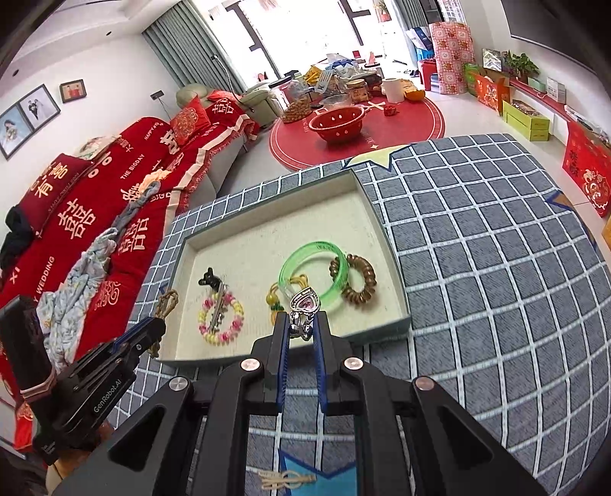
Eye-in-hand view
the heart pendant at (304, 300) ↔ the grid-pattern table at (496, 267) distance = 194 millimetres
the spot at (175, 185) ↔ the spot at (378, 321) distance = 1254 millimetres
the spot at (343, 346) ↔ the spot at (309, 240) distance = 207 millimetres
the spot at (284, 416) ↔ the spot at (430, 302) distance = 166 millimetres
